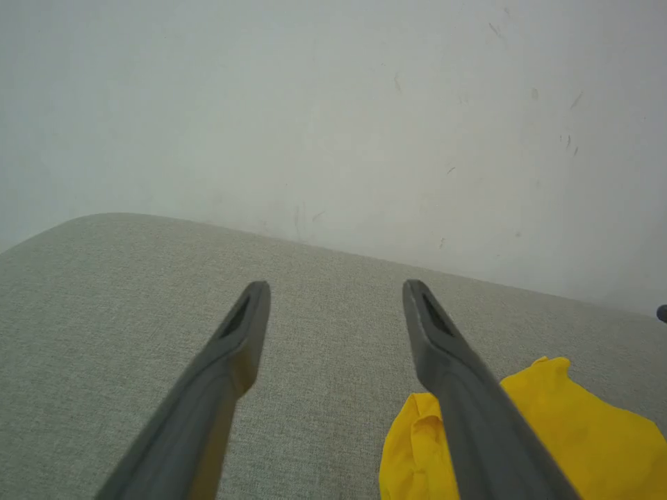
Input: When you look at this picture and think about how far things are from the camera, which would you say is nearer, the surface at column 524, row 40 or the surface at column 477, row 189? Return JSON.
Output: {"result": "surface at column 524, row 40"}
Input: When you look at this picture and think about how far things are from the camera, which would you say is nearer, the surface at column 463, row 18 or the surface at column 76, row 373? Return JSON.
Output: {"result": "surface at column 76, row 373"}
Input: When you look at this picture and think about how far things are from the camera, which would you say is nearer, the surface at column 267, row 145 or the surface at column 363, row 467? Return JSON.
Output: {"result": "surface at column 363, row 467"}
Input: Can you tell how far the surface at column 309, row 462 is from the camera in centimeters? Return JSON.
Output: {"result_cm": 20.8}
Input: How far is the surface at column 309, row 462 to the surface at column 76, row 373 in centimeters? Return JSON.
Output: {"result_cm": 16.9}
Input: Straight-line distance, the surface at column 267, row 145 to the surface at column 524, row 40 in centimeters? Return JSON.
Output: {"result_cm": 41.1}
